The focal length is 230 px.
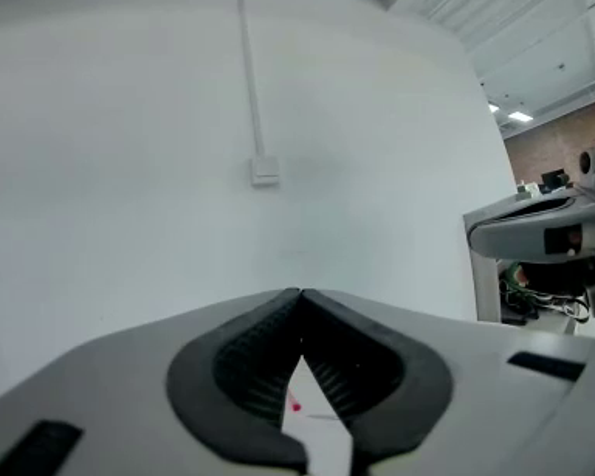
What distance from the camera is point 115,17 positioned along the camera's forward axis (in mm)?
489

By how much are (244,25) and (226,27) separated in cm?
7.3

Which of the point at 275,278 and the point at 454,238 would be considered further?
the point at 454,238

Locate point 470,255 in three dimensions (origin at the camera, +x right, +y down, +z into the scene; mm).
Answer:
(883, 129, 1077)

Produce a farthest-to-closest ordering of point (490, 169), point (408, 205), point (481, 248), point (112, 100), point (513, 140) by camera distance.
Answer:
point (513, 140) > point (490, 169) > point (408, 205) > point (112, 100) > point (481, 248)

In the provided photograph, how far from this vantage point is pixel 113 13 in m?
0.483

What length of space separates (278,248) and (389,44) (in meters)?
1.248

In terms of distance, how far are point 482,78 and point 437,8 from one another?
1610 millimetres

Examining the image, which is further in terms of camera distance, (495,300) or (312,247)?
(495,300)

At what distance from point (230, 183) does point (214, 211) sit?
0.096 m

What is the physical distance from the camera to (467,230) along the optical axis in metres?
1.069

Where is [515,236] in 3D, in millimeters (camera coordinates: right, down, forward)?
(159, 8, 138)

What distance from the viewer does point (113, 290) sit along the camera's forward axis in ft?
1.848

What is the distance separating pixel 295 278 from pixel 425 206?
658 millimetres

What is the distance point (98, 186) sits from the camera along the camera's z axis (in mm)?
539

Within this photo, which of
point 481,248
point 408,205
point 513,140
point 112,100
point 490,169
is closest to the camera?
point 481,248

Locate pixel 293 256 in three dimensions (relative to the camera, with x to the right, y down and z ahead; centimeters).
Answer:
(-1.2, 5.9, 74.4)

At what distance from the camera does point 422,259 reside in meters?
0.943

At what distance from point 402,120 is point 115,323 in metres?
1.319

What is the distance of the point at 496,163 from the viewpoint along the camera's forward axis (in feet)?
4.181

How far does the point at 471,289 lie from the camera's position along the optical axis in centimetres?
107.9

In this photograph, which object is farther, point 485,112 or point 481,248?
point 485,112

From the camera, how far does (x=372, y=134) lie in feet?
2.853
